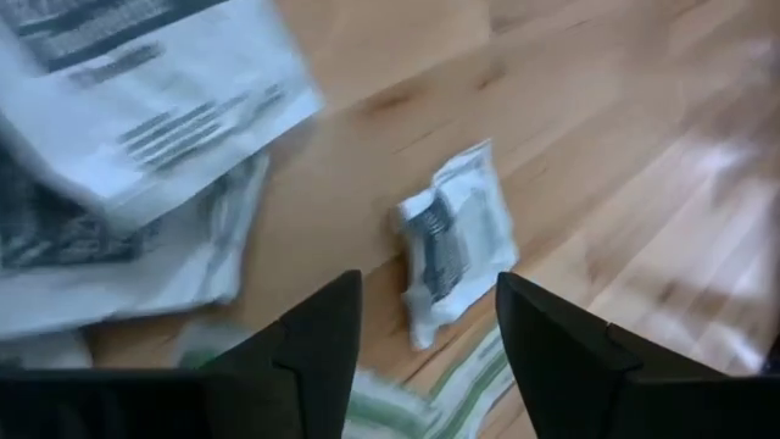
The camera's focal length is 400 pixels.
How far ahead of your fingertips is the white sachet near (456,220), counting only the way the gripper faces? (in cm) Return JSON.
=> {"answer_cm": 2.1}
